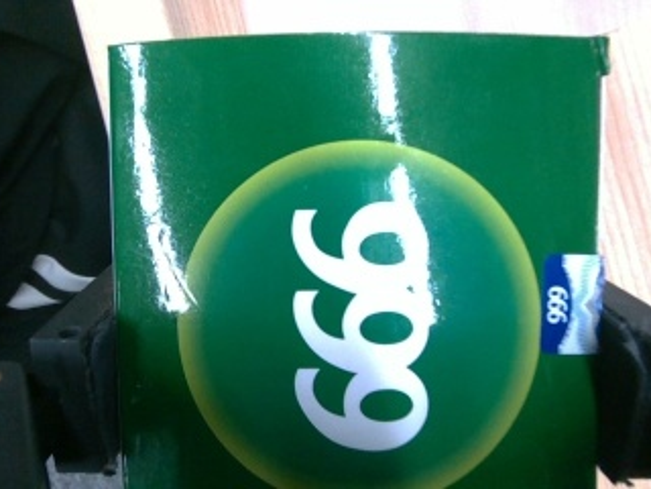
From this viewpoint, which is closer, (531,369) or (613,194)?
(531,369)

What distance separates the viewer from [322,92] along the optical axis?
65 mm

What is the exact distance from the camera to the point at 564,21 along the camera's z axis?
0.639 ft

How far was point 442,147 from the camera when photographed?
0.067m

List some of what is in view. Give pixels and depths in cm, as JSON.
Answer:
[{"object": "yellow-ringed circle", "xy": [359, 265], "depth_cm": 6.7}]

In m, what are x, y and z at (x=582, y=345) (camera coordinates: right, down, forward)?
(0.041, 0.016, 0.072)

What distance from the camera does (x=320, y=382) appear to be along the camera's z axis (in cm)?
6.8

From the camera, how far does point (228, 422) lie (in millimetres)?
69

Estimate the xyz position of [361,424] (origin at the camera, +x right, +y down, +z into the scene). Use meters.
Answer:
(0.005, 0.028, 0.069)

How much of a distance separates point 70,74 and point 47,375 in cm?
23.1

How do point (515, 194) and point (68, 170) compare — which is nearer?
point (515, 194)

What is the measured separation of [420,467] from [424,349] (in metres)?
0.019

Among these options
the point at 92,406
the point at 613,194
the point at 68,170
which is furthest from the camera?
the point at 68,170

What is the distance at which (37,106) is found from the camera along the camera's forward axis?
0.229 m

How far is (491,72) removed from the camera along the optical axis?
67mm

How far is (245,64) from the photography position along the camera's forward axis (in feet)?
0.212

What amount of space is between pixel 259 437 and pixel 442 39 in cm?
6.6

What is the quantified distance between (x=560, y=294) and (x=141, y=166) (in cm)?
6.8
